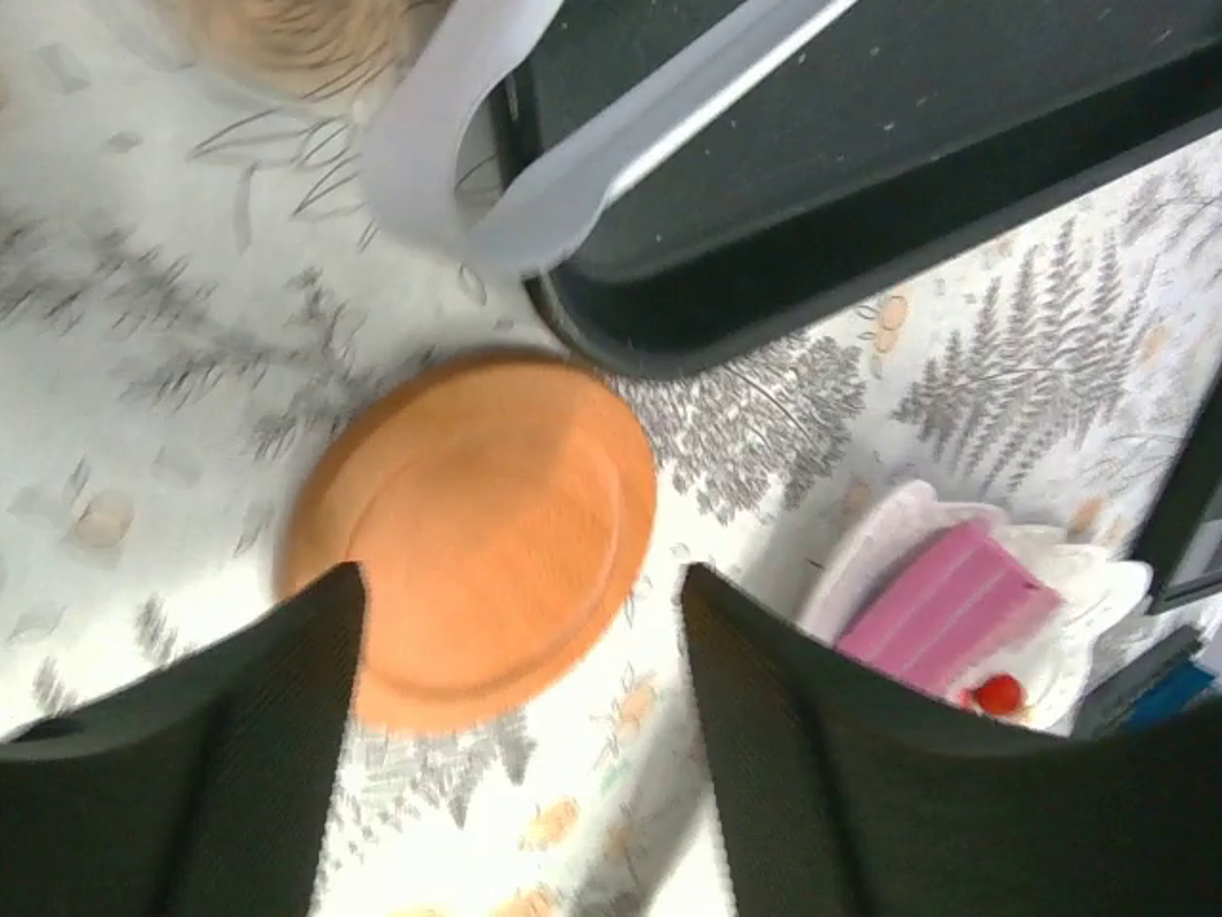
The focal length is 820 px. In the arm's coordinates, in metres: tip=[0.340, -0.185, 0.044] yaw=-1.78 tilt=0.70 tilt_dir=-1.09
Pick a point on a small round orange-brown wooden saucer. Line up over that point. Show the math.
Small round orange-brown wooden saucer: at (480, 488)
Going straight down, the gripper lands at: (457, 511)
Gap right in the image ≈ 0.005 m
Gap up in the image ≈ 0.003 m
Image right, in the arm's axes = (cos(yaw), sin(yaw)) = (cos(-1.78), sin(-1.78)) = (-0.208, -0.978)
Image up, in the arm's axes = (-sin(yaw), cos(yaw)) = (0.978, -0.208)
Move = gap right * image right + gap up * image up = 0.005 * (-0.208, -0.978) + 0.003 * (0.978, -0.208) = (0.002, -0.006) m
Goal = tip + move = (0.340, -0.185) + (0.002, -0.006) = (0.342, -0.191) m
Length of the move = sqrt(0.002^2 + (-0.006)^2) = 0.006 m
Lined up before the move (within 0.02 m)? 0.006 < 0.02, so yes
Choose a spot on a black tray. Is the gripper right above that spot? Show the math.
Black tray: at (963, 109)
Going straight down, the gripper lands at: (457, 511)
Gap right in the image ≈ 0.151 m
Gap up in the image ≈ 0.073 m
Image right, in the arm's axes = (cos(yaw), sin(yaw)) = (cos(-1.78), sin(-1.78)) = (-0.208, -0.978)
Image up, in the arm's axes = (-sin(yaw), cos(yaw)) = (0.978, -0.208)
Move = gap right * image right + gap up * image up = 0.151 * (-0.208, -0.978) + 0.073 * (0.978, -0.208) = (0.040, -0.163) m
Goal = tip + move = (0.340, -0.185) + (0.040, -0.163) = (0.380, -0.348) m
Length of the move = sqrt(0.040^2 + (-0.163)^2) = 0.168 m
Lined up (within 0.02 m)? 0.168 >= 0.02, so no
